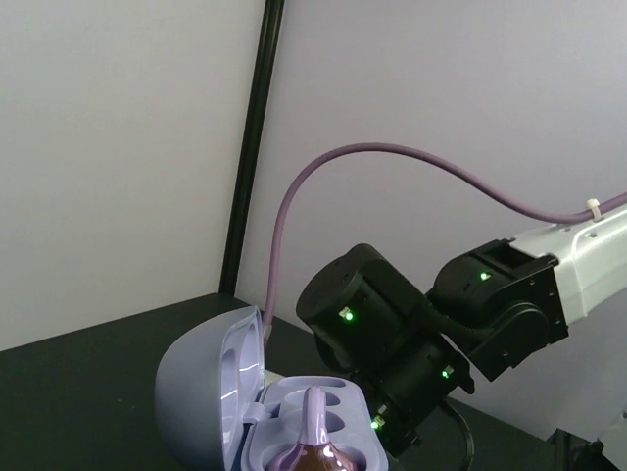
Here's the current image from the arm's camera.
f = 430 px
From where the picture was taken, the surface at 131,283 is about 30.7 inches away.
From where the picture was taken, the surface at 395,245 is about 31.4 inches away.
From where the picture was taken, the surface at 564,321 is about 11.2 inches away.
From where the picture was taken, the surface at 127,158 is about 27.6 inches away.
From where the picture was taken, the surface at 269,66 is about 35.3 inches away.
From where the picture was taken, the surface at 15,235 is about 23.0 inches away.
